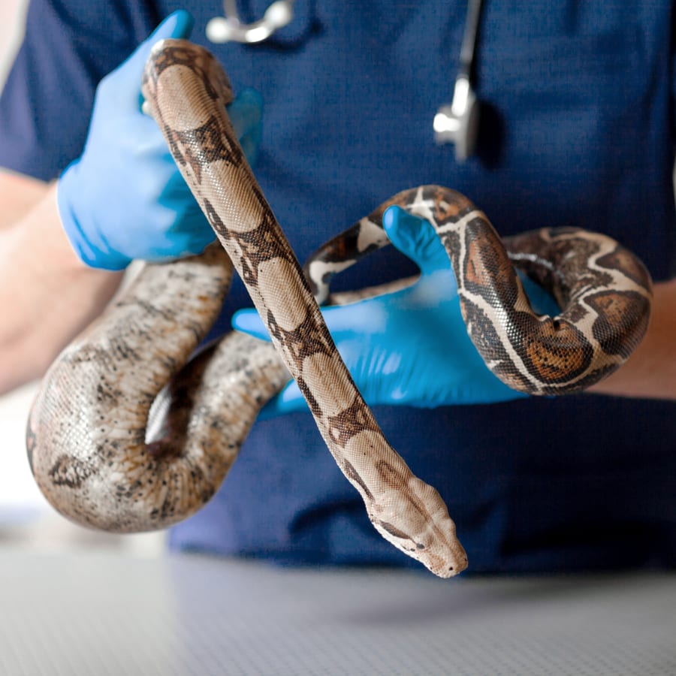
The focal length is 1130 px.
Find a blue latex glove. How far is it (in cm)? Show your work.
Pixel: (408, 335)
Edge pixels: (236, 328), (556, 308)
Size in pixels = √((556 - 236)² + (328 - 308)²) = 321 px
Physical size ≈ 18.7 cm
Depth = focal length × physical size / size in pixels = 1130 × 18.7 / 321 = 65.8 cm
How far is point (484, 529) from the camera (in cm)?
73.2
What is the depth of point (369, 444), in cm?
57.8
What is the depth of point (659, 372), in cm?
71.9
